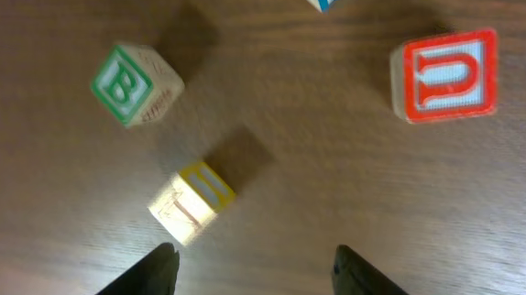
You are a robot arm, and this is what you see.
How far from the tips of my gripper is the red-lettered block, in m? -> 0.098 m
